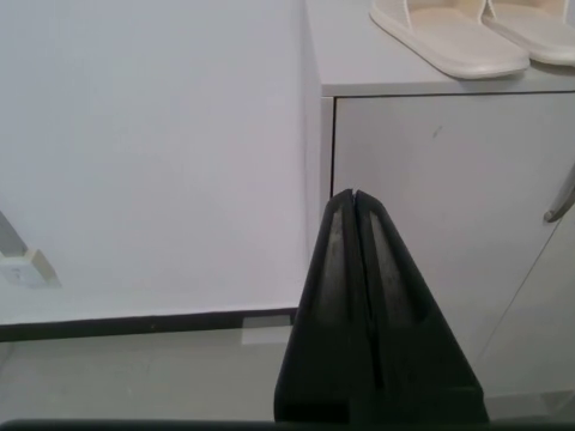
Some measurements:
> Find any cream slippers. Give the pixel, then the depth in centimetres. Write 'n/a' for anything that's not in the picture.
(467, 35), 33 centimetres
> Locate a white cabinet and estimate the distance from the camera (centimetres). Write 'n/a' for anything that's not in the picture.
(343, 54), 34 centimetres
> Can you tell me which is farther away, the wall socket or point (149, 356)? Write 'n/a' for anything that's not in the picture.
point (149, 356)
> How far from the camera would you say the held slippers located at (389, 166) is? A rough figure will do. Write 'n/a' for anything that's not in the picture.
n/a
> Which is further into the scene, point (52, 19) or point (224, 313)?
point (224, 313)
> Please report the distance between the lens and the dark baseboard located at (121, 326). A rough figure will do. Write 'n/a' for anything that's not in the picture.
101 centimetres
